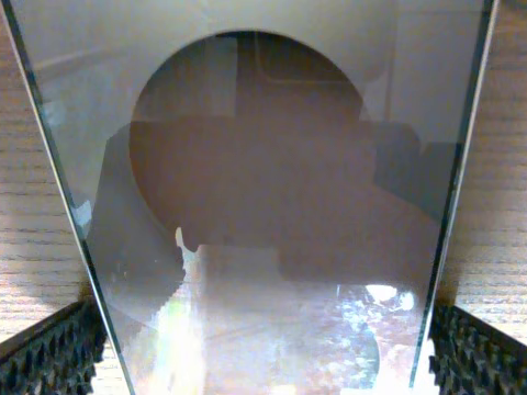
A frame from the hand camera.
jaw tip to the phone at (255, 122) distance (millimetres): 57
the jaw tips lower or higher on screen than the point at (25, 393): higher
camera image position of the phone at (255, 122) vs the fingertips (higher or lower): higher
